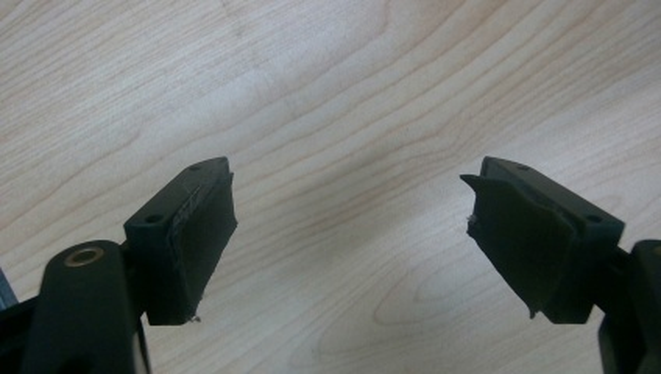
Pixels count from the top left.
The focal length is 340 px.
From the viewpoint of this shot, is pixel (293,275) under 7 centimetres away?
Nope.
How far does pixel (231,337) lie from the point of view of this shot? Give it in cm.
It's 16.0 centimetres away.
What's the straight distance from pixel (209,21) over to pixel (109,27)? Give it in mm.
roughly 48 millimetres
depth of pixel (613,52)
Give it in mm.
Close to 157 millimetres.
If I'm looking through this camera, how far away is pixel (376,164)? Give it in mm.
About 159 millimetres.
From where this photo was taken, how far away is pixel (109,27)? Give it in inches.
Pixel (109,27) sits about 6.3 inches away.
